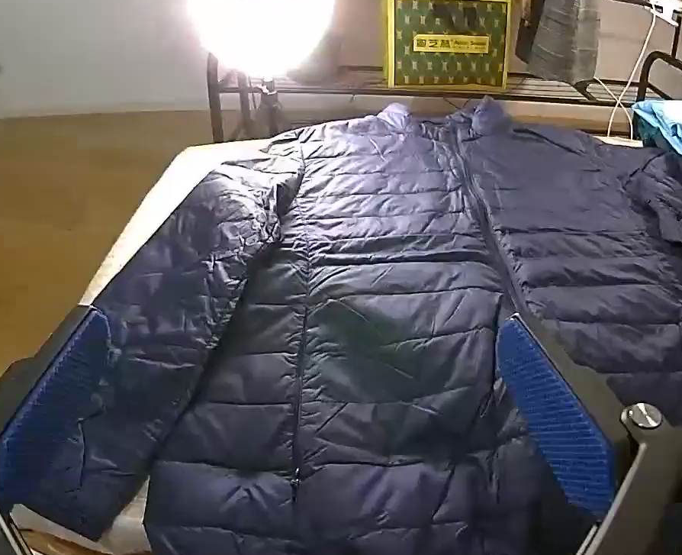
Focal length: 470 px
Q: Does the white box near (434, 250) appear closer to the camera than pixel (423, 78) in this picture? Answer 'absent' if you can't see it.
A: absent
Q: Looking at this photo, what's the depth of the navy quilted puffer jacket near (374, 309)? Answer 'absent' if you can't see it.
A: about 435 millimetres
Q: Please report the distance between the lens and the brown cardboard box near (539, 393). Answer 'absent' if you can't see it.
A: absent
